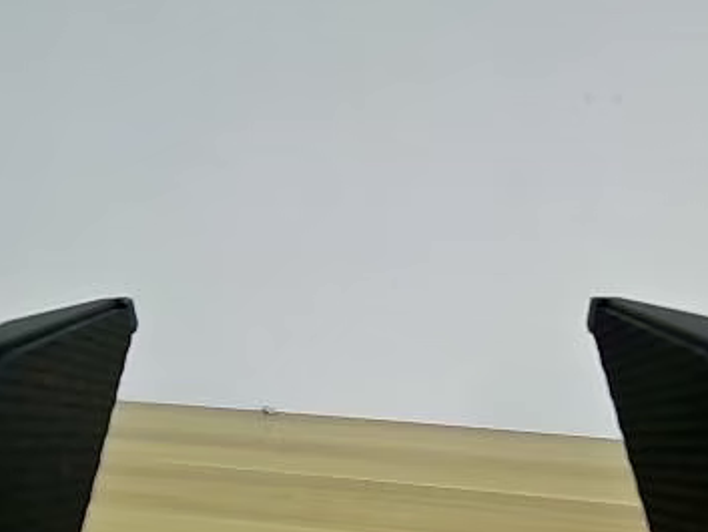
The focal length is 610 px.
> Of the surface at (253,11) and the surface at (71,440), is the latter farther from the camera? (yes/no)
No.
> Give me the range from the camera to the surface at (572,75). Roughly is fine. Tell me briefly.
63 centimeters.
> Need depth of the surface at (572,29) from the camera. Roughly is fine. Tell me briefly.
Looks like 62 centimeters.
